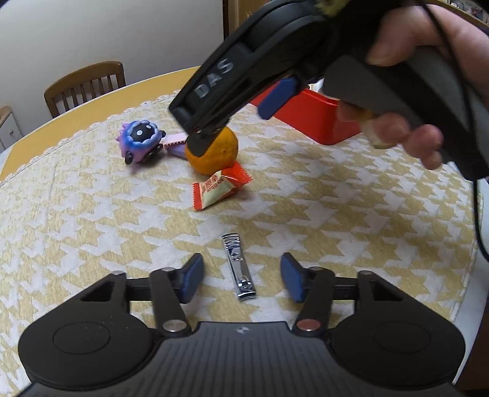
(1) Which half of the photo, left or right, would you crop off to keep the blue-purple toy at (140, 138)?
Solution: right
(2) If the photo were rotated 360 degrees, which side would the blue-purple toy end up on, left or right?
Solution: left
